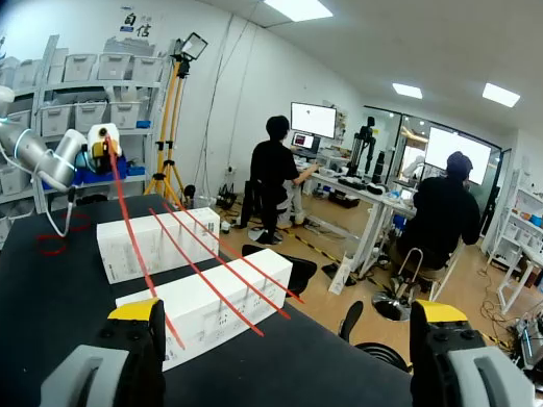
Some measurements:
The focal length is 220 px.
| closest between the spot at pixel (197, 291) and the spot at pixel (314, 209) | the spot at pixel (197, 291) |
| which farther the spot at pixel (285, 132) or the spot at pixel (342, 209) | the spot at pixel (342, 209) |
| the spot at pixel (197, 291) to the spot at pixel (252, 380) dist | 0.15 m |
| more distant of the spot at pixel (451, 140) / the spot at pixel (252, 380) | the spot at pixel (451, 140) |
| the spot at pixel (314, 209)–the spot at pixel (451, 140) distance | 2.39 m |
| the spot at pixel (184, 109) distance from viewpoint | 2.30 m |
